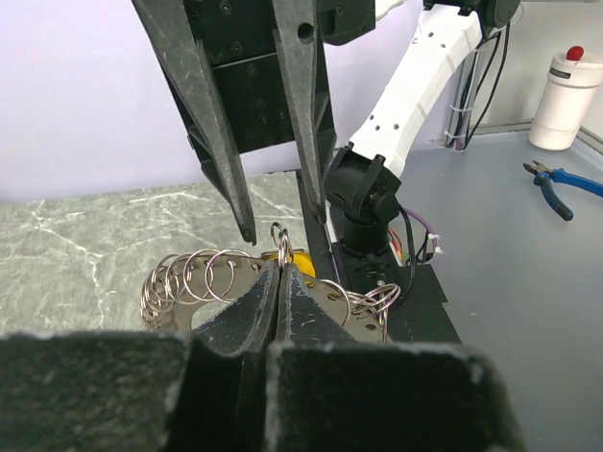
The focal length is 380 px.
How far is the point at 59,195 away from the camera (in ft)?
2.466

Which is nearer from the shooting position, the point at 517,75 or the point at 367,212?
the point at 367,212

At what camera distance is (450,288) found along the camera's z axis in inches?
18.84

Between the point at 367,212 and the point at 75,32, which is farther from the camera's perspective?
the point at 75,32

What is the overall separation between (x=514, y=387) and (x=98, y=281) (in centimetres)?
53.6

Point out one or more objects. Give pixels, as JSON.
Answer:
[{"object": "keyring", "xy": [278, 235]}]

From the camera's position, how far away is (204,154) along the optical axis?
200 mm

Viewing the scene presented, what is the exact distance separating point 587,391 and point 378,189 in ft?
0.951

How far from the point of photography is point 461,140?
0.738 metres

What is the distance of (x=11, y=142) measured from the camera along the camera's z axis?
0.675 m

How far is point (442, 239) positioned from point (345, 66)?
0.351 m

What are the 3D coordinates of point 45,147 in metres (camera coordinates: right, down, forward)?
(-0.476, -0.146, 0.687)

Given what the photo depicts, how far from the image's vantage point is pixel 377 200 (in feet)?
1.425

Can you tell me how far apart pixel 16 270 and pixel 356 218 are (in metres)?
0.515

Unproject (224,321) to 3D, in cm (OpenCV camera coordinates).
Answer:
(-1.8, 2.2, 8.7)

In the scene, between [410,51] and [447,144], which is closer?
[410,51]

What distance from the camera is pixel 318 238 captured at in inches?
22.70

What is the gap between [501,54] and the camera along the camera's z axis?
0.653 meters
